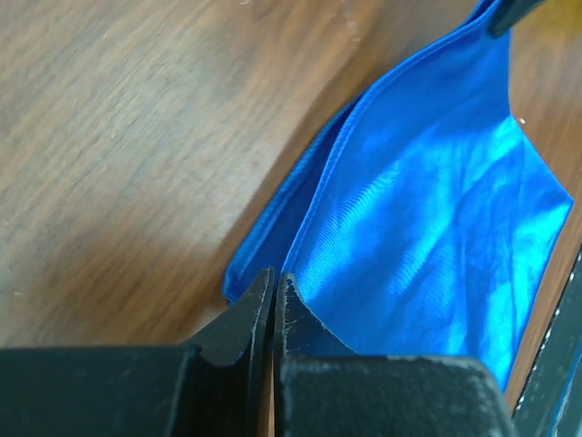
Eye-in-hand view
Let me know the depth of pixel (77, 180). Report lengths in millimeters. 150 millimeters
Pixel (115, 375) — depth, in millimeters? 32 millimeters
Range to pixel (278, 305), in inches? 4.1 inches
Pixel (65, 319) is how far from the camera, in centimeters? 15.0 centimeters
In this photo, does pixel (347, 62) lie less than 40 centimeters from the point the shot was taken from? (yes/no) Yes
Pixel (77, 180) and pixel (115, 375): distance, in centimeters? 14.5 centimeters
